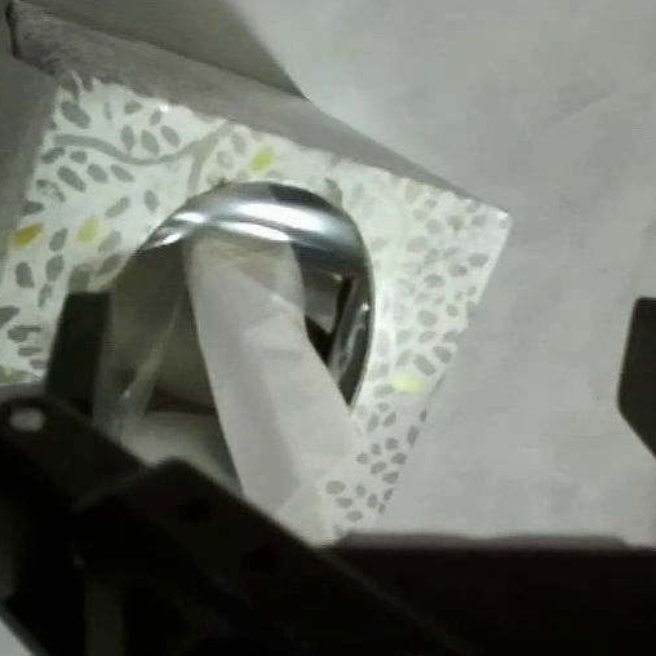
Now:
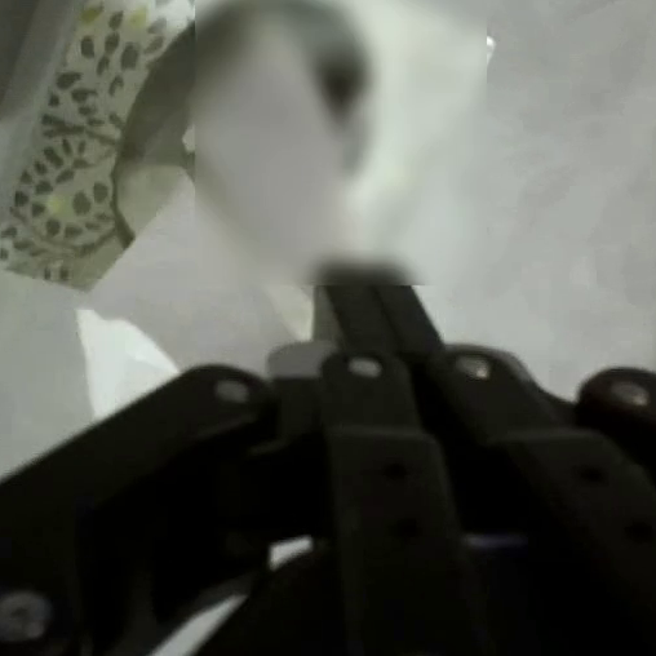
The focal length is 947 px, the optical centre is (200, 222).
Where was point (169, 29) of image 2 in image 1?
[126, 243]
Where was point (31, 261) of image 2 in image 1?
out of view
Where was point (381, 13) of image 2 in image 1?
[377, 198]
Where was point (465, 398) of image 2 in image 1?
on the gripper
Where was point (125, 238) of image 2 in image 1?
hidden
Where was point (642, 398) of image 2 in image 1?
on the gripper
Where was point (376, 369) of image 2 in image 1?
on the gripper
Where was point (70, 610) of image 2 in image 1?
on the gripper
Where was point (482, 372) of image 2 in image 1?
on the gripper
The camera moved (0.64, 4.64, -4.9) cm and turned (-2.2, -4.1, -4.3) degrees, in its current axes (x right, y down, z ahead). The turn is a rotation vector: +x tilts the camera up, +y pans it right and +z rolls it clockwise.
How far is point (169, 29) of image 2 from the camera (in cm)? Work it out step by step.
Same point in image 1: (126, 243)
Lens distortion: small
Corrected for the turn = (126, 243) rotated by (2.2, 4.1, 4.3) degrees = (194, 204)
Disparity in y = 204 - 29 = 175 px
Pixels from centre = 204 - 222 = -18 px
Depth = (focal length × move down - pixels from centre × move ahead) / disparity = (947 × 4.64 - (-18) × (-4.9)) / 175 = (4394.08 - 88.2) / 175 = 4305.88 / 175 = 24.6 cm
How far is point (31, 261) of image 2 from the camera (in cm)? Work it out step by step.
Same point in image 1: out of view, so can't triangulate
Depth by eye ≈ 26.5 cm
